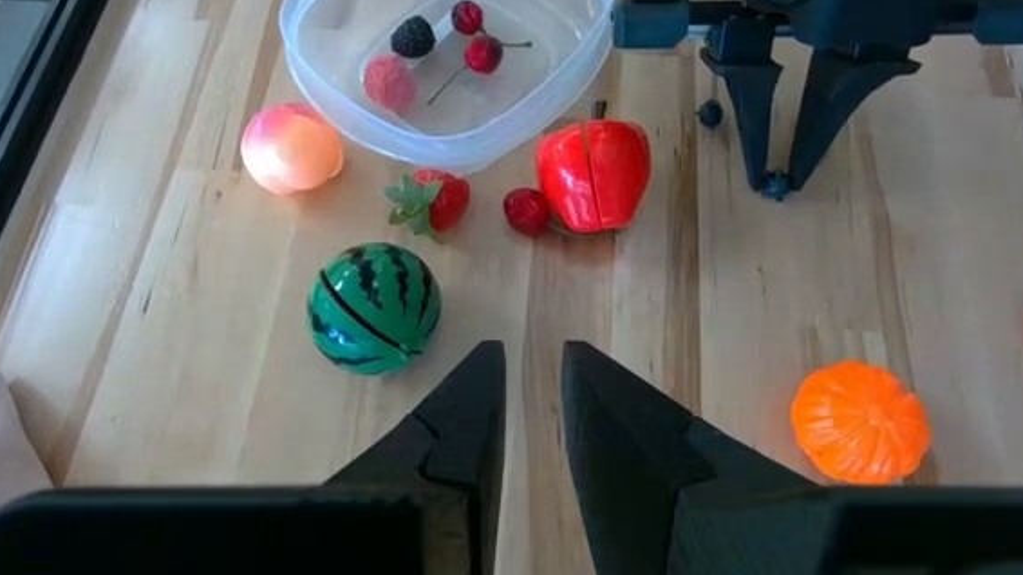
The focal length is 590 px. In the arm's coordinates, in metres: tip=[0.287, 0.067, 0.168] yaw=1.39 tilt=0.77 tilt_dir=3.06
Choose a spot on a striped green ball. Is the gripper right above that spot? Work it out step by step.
Striped green ball: at (375, 297)
Going straight down, the gripper lands at: (551, 465)
Error right in the image ≈ -0.073 m
Error up in the image ≈ 0.064 m
Image right, in the arm's axes = (cos(yaw), sin(yaw)) = (cos(1.39), sin(1.39)) = (0.180, 0.984)
Image up, in the arm's axes = (-sin(yaw), cos(yaw)) = (-0.984, 0.180)
Move = error right × image right + error up × image up = -0.073 × (0.180, 0.984) + 0.064 × (-0.984, 0.180) = (-0.076, -0.060) m
Target = tip + move = (0.287, 0.067) + (-0.076, -0.060) = (0.211, 0.007) m
Length of the move = √((-0.076)² + (-0.060)²) = 0.097 m
Lined up (within 0.02 m)? 0.097 ≥ 0.02, so no
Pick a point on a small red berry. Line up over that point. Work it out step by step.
Small red berry: at (525, 207)
Going straight down, the gripper lands at: (551, 465)
Error right in the image ≈ -0.009 m
Error up in the image ≈ 0.127 m
Image right, in the arm's axes = (cos(yaw), sin(yaw)) = (cos(1.39), sin(1.39)) = (0.180, 0.984)
Image up, in the arm's axes = (-sin(yaw), cos(yaw)) = (-0.984, 0.180)
Move = error right × image right + error up × image up = -0.009 × (0.180, 0.984) + 0.127 × (-0.984, 0.180) = (-0.127, 0.014) m
Target = tip + move = (0.287, 0.067) + (-0.127, 0.014) = (0.160, 0.081) m
Length of the move = √((-0.127)² + 0.014²) = 0.128 m
Lined up to begin with (within 0.02 m)? 0.128 ≥ 0.02, so no
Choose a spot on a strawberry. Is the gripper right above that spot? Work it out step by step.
Strawberry: at (432, 194)
Going straight down, the gripper lands at: (551, 465)
Error right in the image ≈ -0.056 m
Error up in the image ≈ 0.132 m
Image right, in the arm's axes = (cos(yaw), sin(yaw)) = (cos(1.39), sin(1.39)) = (0.180, 0.984)
Image up, in the arm's axes = (-sin(yaw), cos(yaw)) = (-0.984, 0.180)
Move = error right × image right + error up × image up = -0.056 × (0.180, 0.984) + 0.132 × (-0.984, 0.180) = (-0.140, -0.031) m
Target = tip + move = (0.287, 0.067) + (-0.140, -0.031) = (0.147, 0.036) m
Length of the move = √((-0.140)² + (-0.031)²) = 0.143 m
Lined up (within 0.02 m)? 0.143 ≥ 0.02, so no
